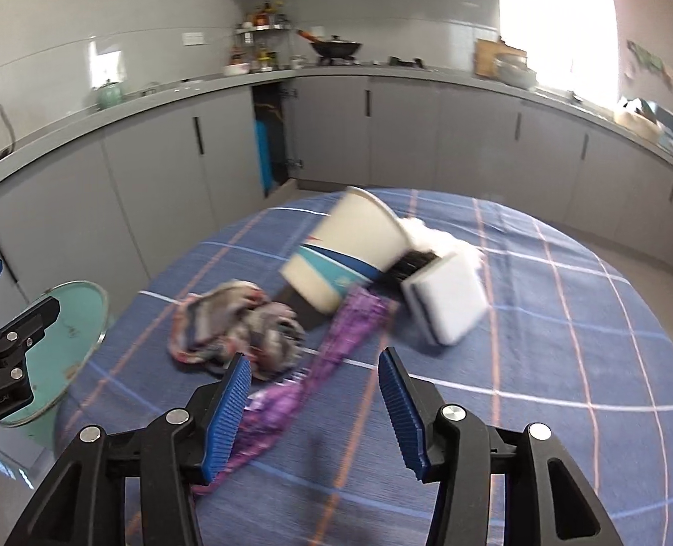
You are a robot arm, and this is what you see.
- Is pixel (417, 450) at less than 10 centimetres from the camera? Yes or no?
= yes
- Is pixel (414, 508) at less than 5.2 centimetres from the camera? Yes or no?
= no
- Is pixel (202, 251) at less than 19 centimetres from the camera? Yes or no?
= no
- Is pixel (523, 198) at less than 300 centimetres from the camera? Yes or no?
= yes
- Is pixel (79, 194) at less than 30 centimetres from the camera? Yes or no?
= no
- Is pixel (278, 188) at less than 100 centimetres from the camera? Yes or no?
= no
